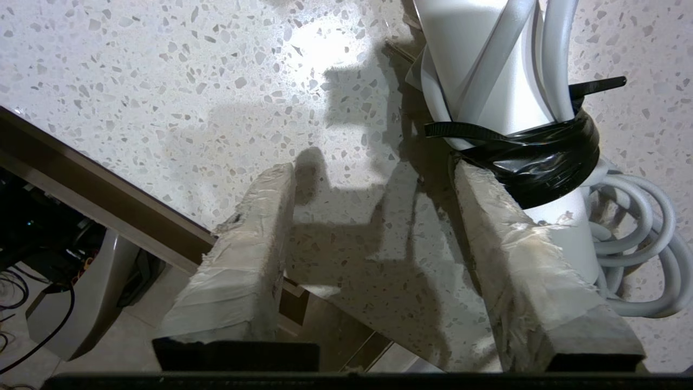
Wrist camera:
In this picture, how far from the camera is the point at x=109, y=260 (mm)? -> 788
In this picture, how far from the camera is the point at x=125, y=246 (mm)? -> 813
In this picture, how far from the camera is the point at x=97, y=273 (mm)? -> 810
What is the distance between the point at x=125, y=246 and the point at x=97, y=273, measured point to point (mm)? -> 91
